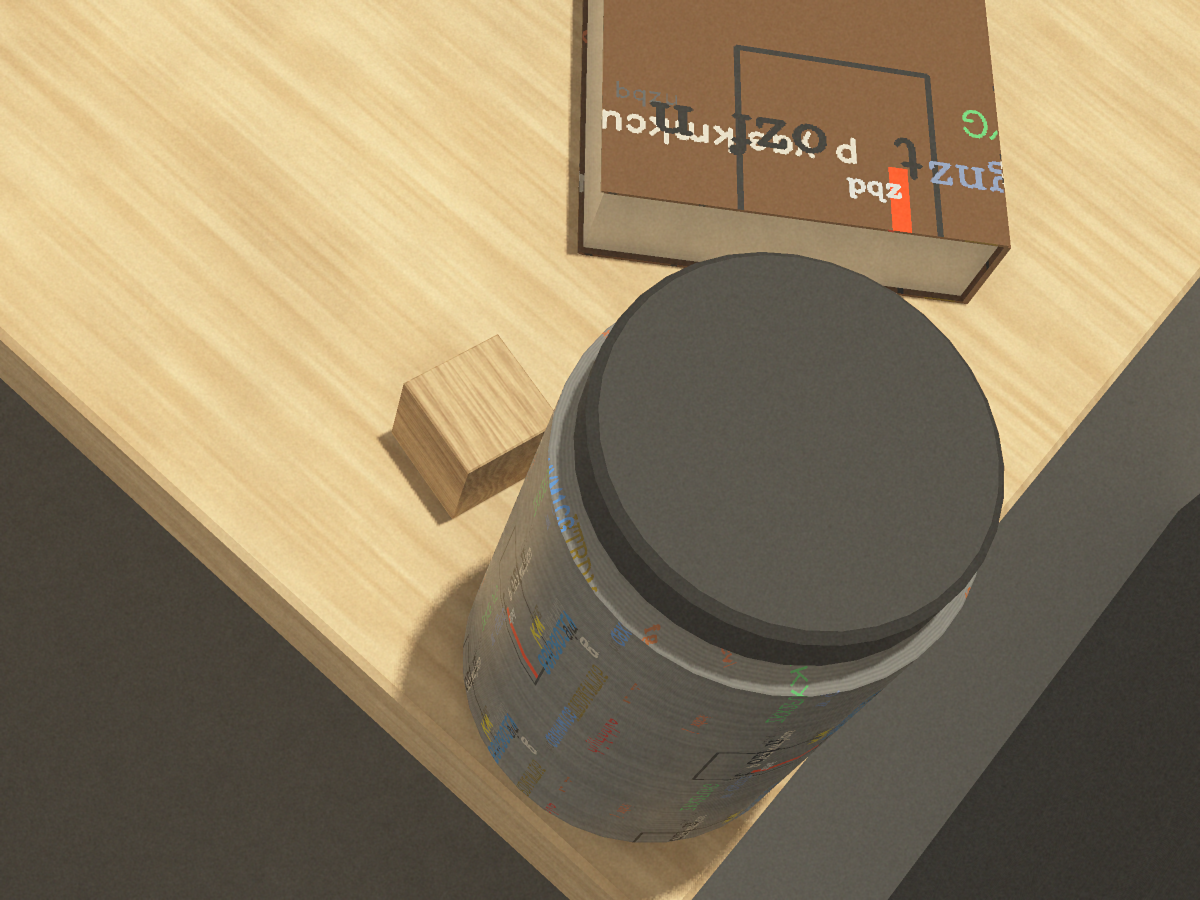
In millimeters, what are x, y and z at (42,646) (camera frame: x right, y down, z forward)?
(-412, 145, 1328)

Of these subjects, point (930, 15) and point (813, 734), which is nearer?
point (813, 734)

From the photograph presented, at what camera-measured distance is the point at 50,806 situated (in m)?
1.28

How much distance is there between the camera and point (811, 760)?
4.654 feet

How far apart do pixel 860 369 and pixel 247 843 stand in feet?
3.42

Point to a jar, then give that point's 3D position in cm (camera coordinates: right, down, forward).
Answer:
(728, 543), at (2.3, 1.7, 32.4)

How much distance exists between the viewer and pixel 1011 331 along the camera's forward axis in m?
0.53

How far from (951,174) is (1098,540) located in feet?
3.66

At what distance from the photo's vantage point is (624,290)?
510 millimetres

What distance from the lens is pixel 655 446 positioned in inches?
12.96

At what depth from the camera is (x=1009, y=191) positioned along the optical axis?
55.6cm

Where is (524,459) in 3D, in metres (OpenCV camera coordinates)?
(-0.019, 0.002, 0.462)

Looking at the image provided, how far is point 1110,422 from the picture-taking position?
1.62 metres

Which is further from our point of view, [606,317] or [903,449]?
[606,317]

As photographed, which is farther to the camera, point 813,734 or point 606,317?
point 606,317

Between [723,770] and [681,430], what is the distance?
86mm

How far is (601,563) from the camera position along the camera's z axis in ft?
1.10

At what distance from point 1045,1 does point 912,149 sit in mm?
118
